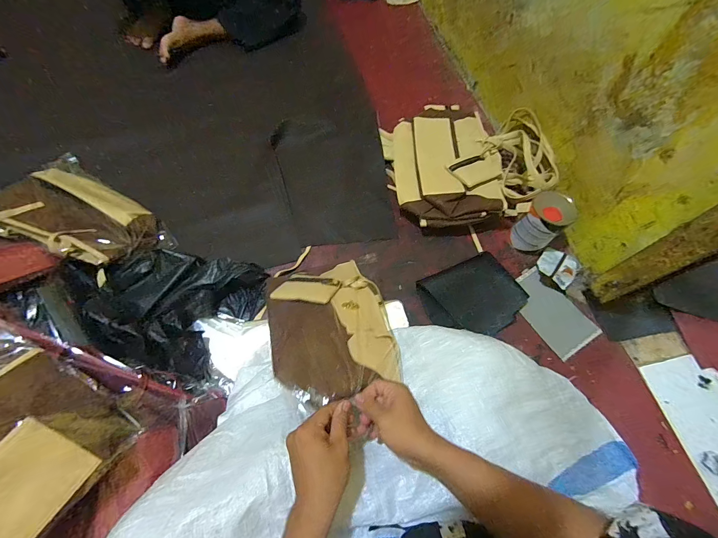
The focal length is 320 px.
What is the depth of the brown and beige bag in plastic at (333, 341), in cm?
58.4
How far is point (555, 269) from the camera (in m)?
0.78
